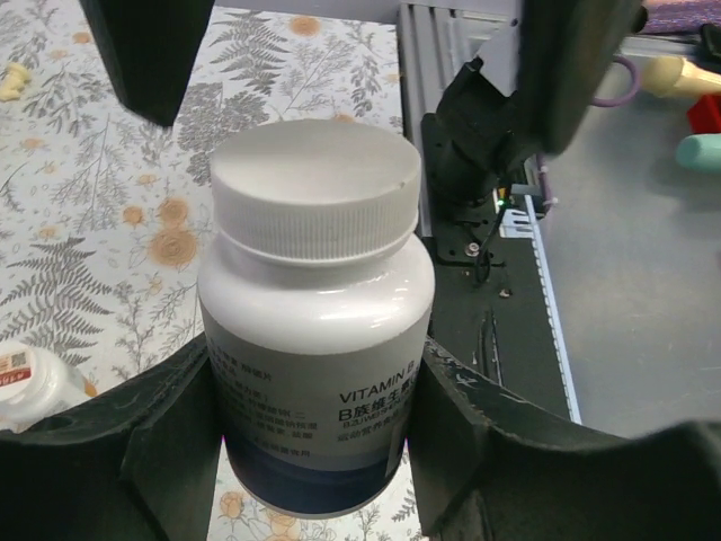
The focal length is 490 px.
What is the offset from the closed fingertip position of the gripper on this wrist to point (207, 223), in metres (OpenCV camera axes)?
(-0.139, -0.067, 0.325)

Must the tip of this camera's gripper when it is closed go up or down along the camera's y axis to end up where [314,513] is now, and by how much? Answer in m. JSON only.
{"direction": "down", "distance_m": 0.039}

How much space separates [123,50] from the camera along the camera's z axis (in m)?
0.094

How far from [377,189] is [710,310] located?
0.571m

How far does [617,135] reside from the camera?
2.056 feet

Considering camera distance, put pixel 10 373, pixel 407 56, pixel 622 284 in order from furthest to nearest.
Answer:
pixel 407 56 > pixel 622 284 > pixel 10 373

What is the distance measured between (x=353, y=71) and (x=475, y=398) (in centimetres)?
58.8

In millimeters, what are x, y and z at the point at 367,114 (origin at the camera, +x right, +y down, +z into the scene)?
(7, -185, 579)

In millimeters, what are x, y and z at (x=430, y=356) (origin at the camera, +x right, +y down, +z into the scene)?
(16, 20, 116)

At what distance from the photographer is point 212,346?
99mm

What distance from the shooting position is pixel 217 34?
0.604 meters

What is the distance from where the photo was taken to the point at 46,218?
44.7 cm

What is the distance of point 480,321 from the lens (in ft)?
1.540

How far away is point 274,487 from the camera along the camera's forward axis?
11.2 centimetres

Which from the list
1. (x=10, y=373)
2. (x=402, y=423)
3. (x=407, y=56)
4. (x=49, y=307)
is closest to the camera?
(x=402, y=423)

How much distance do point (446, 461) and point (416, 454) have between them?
1.18 inches

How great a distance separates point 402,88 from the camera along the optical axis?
0.626m

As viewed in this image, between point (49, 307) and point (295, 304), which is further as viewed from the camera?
point (49, 307)

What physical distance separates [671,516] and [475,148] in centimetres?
41.4

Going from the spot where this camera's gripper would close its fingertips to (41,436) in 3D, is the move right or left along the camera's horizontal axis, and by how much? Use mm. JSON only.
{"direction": "left", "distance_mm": 28}

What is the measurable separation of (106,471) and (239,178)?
0.048 metres

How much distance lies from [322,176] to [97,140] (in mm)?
515

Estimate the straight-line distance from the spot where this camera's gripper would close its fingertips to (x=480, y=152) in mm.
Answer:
326

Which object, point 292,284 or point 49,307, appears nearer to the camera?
point 292,284

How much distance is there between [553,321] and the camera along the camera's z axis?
0.483 metres

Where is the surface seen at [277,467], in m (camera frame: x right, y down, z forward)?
(-0.019, 0.044, 0.106)

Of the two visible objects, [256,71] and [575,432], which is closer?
[575,432]
